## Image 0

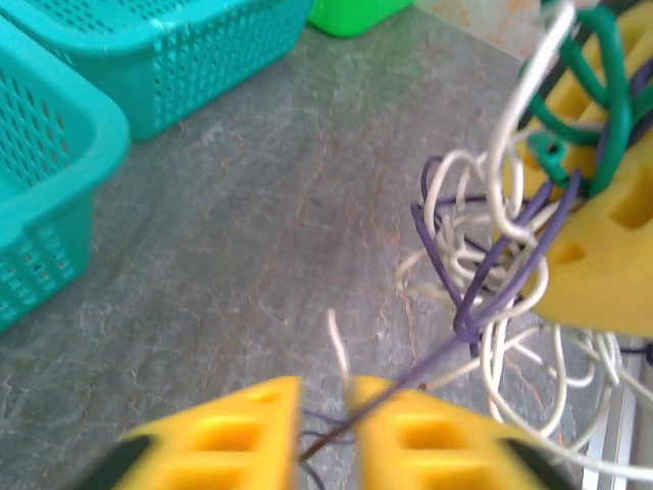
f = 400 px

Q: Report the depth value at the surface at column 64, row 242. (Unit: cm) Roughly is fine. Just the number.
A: 19
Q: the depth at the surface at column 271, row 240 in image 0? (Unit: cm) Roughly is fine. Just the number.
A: 27
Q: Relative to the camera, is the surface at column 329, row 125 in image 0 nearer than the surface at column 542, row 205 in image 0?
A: No.
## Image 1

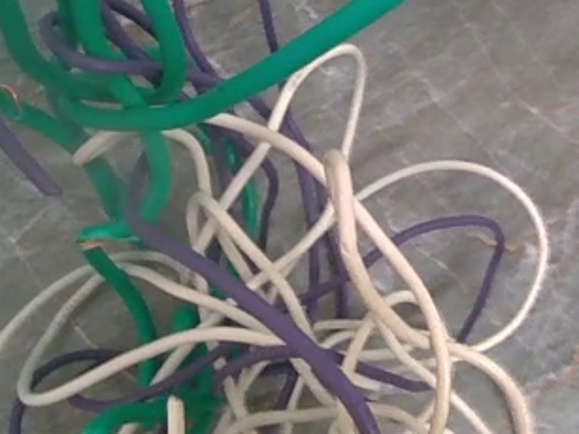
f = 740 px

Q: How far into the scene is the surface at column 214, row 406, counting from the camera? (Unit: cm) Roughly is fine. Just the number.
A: 14
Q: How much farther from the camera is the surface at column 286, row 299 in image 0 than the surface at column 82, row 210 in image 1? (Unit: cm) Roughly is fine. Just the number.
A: 10
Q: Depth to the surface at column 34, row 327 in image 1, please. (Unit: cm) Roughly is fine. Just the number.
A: 15
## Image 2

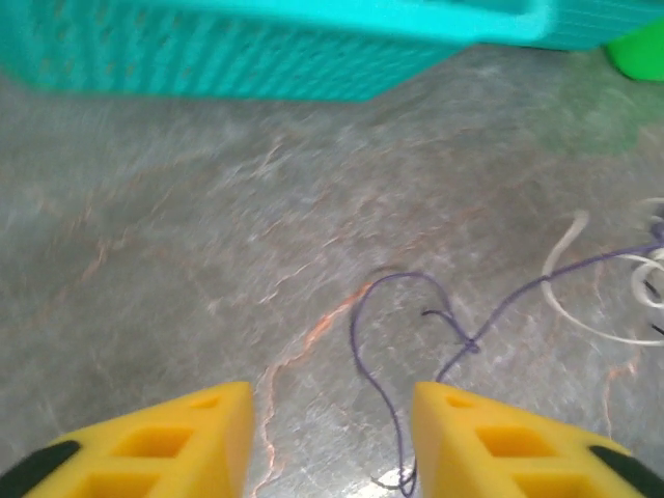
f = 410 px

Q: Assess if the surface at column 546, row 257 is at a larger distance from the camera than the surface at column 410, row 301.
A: Yes.
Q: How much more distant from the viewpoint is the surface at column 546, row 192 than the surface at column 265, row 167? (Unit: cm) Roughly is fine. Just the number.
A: 10
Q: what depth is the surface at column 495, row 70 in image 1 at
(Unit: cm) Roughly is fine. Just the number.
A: 17
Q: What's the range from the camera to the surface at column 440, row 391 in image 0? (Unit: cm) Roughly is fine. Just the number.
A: 24
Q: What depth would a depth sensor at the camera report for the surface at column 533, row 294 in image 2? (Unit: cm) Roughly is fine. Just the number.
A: 28
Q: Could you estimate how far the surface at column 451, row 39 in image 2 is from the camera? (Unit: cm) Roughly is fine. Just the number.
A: 15
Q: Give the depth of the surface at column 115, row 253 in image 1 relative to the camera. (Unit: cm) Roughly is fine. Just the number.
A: 14
